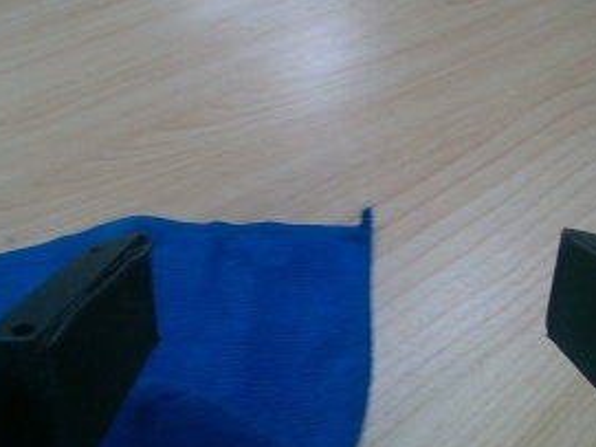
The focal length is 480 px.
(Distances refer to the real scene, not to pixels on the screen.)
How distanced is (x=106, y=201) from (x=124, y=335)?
0.148 meters

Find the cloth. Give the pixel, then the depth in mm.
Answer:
(254, 326), 178 mm

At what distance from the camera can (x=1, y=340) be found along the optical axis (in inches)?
2.43

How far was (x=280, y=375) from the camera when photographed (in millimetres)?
168

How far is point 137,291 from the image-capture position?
0.293ft

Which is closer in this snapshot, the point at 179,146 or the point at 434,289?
the point at 434,289

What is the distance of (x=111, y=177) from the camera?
0.226 m

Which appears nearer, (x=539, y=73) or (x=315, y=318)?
(x=315, y=318)

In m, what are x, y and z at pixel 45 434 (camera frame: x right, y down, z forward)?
(-0.034, 0.029, 0.065)

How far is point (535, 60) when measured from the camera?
0.879 feet

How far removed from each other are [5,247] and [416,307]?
0.569ft

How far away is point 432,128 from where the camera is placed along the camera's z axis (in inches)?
9.38

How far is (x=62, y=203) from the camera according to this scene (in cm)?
21.8

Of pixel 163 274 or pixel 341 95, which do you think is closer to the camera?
pixel 163 274

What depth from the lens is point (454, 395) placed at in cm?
16.2

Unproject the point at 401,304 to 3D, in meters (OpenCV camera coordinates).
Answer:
(0.040, 0.031, 0.182)

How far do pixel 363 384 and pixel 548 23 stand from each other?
0.254 m

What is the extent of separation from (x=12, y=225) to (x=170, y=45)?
142mm
